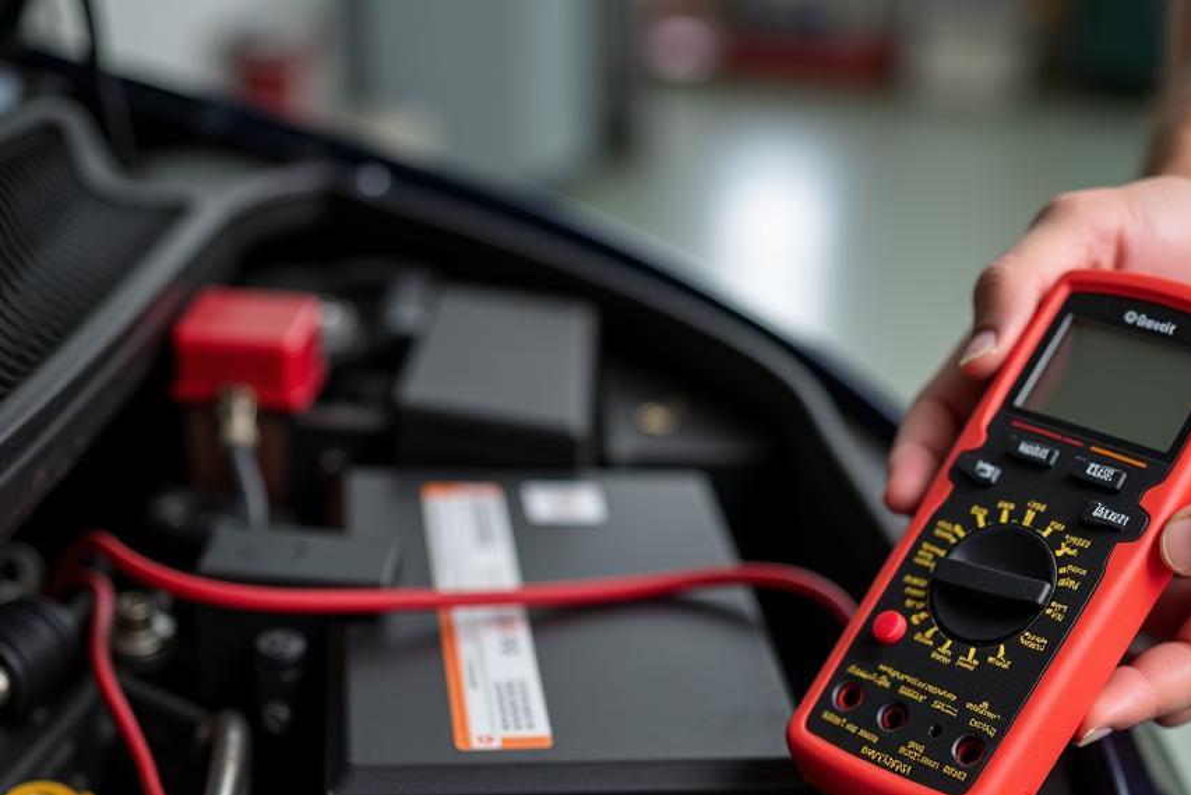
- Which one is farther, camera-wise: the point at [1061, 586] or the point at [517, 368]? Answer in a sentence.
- Between the point at [1061, 586] and the point at [517, 368], the more distant from the lens is the point at [517, 368].
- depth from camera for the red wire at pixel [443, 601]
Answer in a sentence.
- Measured from the camera, the red wire at pixel [443, 601] is 855 mm away.
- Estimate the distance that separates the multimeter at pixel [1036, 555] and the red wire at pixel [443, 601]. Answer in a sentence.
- The multimeter at pixel [1036, 555] and the red wire at pixel [443, 601] are 216 mm apart.
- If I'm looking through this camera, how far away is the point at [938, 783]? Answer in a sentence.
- The point at [938, 783] has a depth from the camera of 739 mm.
